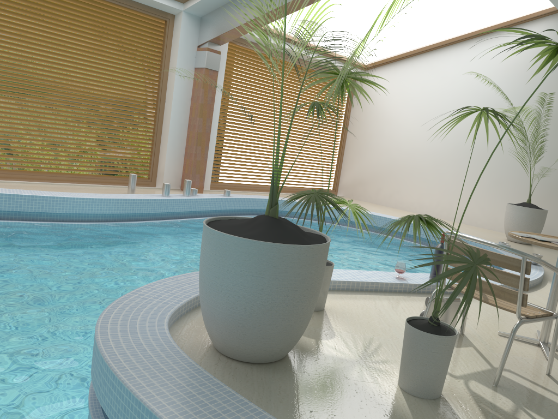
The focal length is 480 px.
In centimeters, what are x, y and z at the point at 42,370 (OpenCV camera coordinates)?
(-124, 84, 254)

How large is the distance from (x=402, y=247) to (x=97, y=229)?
15.1ft

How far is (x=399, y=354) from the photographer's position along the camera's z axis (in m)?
2.78

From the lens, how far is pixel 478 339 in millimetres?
3238

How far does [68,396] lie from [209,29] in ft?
23.5

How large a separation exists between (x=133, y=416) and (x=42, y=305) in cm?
189

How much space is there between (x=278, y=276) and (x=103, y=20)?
7.07 metres

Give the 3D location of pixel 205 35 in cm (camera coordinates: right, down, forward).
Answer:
(-128, -300, 836)

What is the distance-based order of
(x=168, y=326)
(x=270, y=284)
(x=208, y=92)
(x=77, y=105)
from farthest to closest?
1. (x=208, y=92)
2. (x=77, y=105)
3. (x=168, y=326)
4. (x=270, y=284)

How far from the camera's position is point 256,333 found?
2.27 meters

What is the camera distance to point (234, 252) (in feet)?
7.25

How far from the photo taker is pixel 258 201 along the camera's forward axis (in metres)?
8.74

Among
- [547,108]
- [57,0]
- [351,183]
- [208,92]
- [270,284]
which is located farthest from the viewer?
[351,183]

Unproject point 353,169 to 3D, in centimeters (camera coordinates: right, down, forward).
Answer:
(189, -100, 1219)

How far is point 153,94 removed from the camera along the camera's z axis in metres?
8.65

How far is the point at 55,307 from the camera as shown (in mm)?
3374

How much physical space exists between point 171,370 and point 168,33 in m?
7.42

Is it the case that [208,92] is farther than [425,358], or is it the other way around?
[208,92]

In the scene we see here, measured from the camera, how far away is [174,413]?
1.74m

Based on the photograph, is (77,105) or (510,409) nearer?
(510,409)

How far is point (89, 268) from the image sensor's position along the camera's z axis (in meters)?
4.34

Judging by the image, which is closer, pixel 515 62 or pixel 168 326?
pixel 168 326

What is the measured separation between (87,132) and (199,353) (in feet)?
21.1
